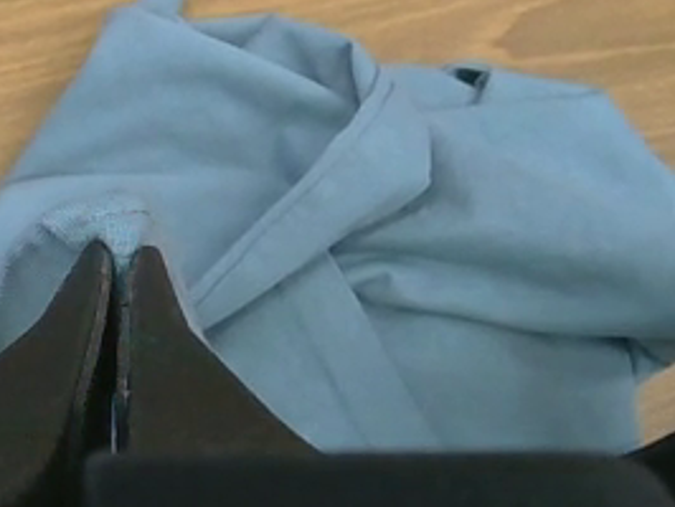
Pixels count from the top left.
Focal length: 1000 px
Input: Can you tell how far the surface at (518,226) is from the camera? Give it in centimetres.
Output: 36.5 cm.
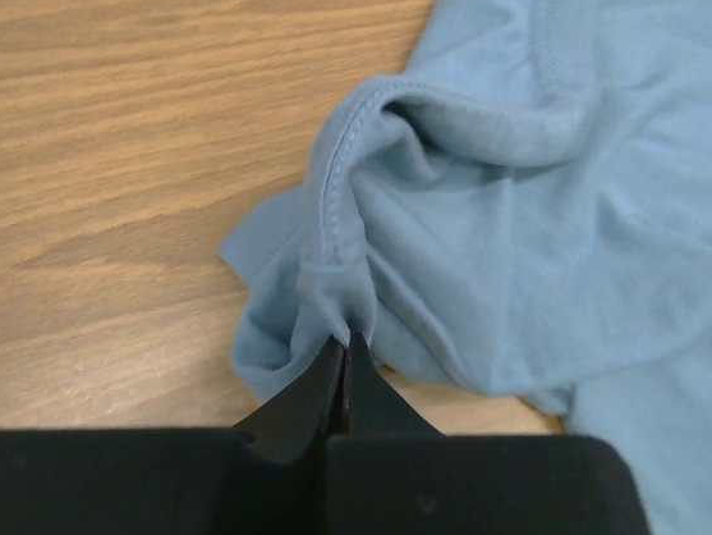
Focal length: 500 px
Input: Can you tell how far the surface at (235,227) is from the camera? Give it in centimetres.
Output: 20.7 cm.
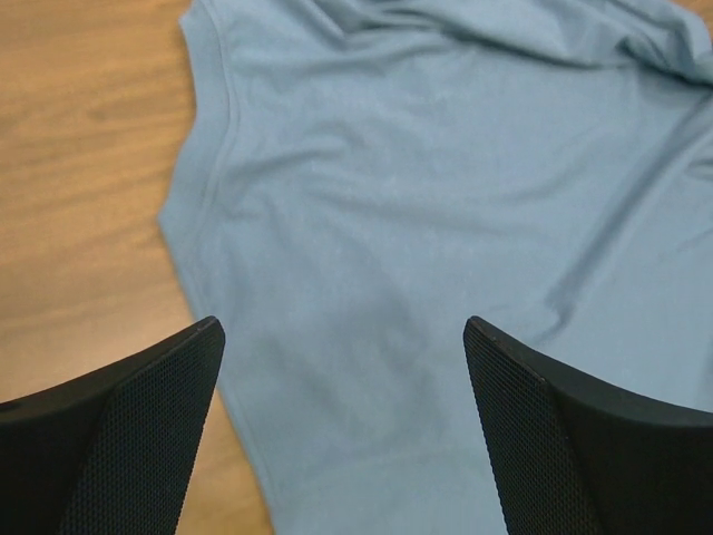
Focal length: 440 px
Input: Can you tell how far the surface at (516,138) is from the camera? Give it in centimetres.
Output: 33.7 cm.
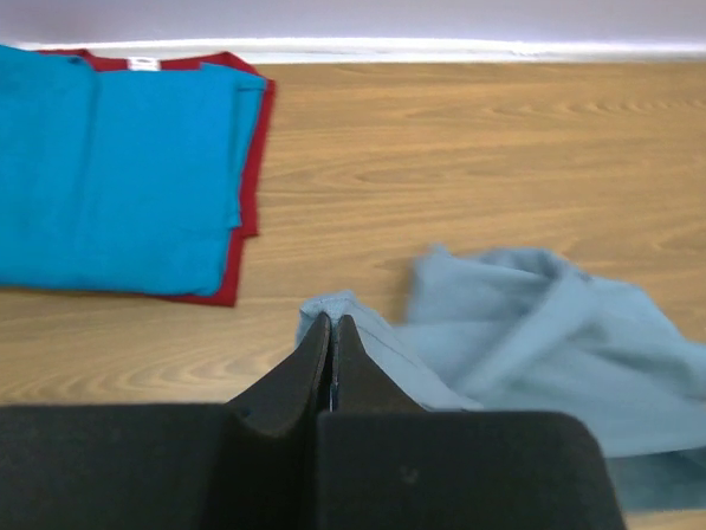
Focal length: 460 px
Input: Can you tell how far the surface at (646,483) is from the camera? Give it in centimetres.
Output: 39.2 cm.
